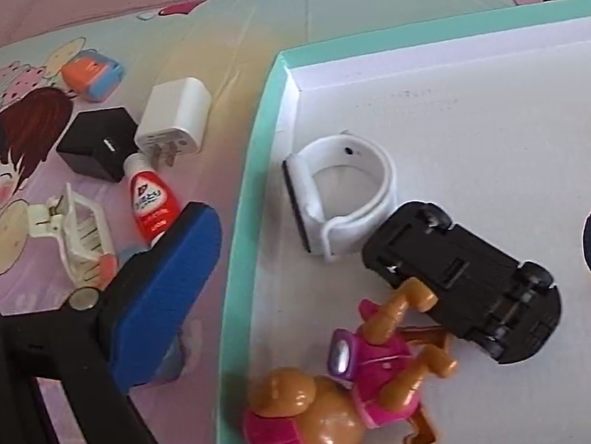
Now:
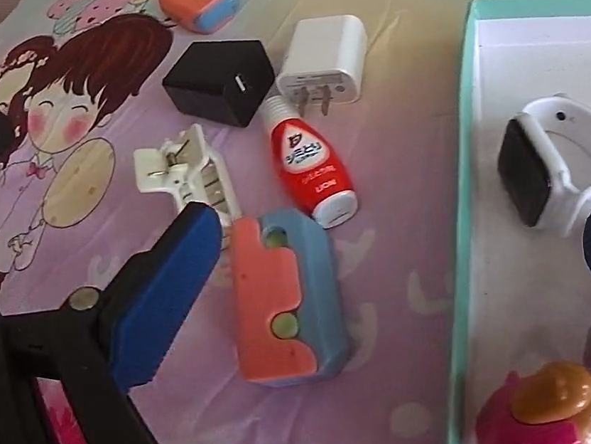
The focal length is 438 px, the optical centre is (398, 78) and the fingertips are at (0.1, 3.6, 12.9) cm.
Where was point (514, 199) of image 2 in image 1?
[300, 229]
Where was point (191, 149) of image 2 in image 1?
[64, 201]
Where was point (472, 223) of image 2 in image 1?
[259, 252]
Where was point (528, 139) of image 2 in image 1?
[290, 178]
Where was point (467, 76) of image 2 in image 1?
[264, 124]
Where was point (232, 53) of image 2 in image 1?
[101, 120]
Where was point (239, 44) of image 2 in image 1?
[106, 112]
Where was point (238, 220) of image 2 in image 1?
[105, 257]
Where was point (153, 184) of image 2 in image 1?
[40, 231]
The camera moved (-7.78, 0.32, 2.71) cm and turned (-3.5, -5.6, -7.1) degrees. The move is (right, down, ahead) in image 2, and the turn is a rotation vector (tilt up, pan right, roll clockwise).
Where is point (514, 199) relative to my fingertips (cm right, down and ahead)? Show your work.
In image 1: (300, 229)
Lens distortion: too large to triangulate
Estimated depth: about 16.3 cm
Right of the camera: about 4.6 cm
Down from the camera: about 4.7 cm
Offset = (right, down, depth) - fingertips = (4.6, 4.7, 16.3) - (0.1, 3.6, 12.9) = (4.5, 1.1, 3.4) cm
Between the fingers? no
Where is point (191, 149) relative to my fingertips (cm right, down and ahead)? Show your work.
In image 1: (64, 201)
Lens distortion: too large to triangulate
Estimated depth: about 16.5 cm
Right of the camera: about -8.6 cm
Down from the camera: about 2.9 cm
Offset = (right, down, depth) - fingertips = (-8.6, 2.9, 16.5) - (0.1, 3.6, 12.9) = (-8.7, -0.7, 3.6) cm
Between the fingers? no
